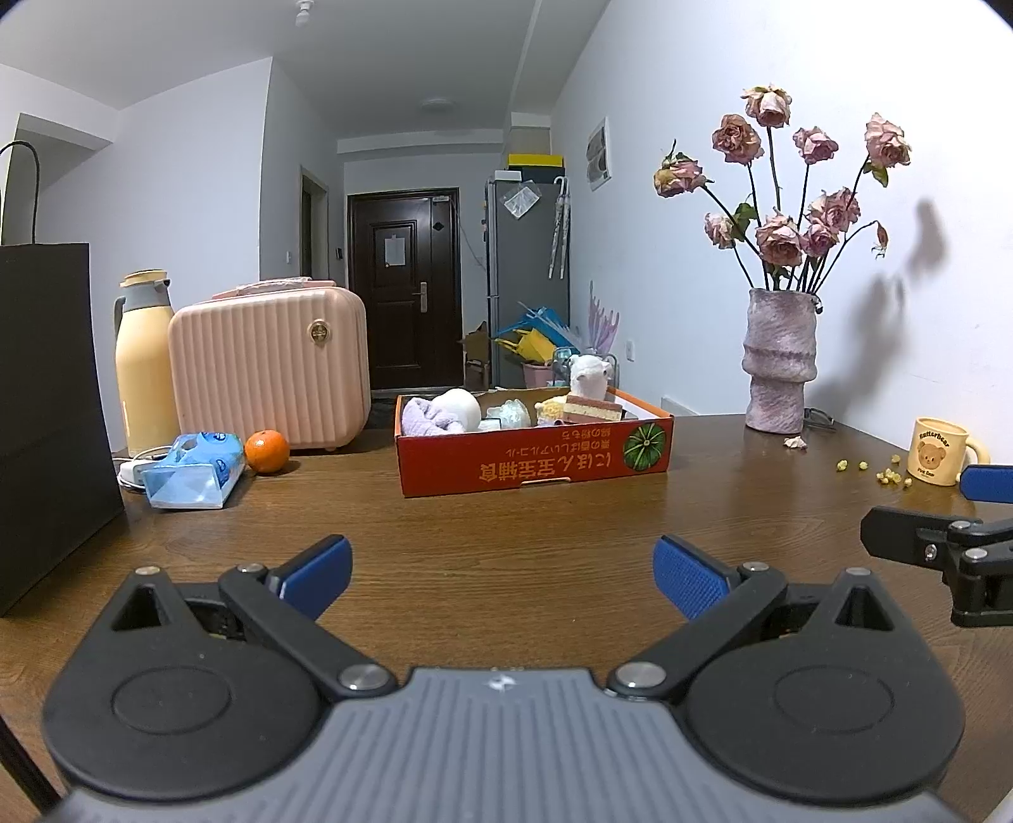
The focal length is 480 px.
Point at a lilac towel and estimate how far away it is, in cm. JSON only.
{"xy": [420, 421], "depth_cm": 52.3}
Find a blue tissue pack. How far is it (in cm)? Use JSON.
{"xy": [202, 467], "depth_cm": 45.3}
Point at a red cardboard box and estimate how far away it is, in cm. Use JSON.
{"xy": [483, 461], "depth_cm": 51.4}
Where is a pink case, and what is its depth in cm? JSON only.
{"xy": [272, 352], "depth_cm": 60.7}
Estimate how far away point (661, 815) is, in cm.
3.4
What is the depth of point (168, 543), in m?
0.382
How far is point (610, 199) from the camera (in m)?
2.166
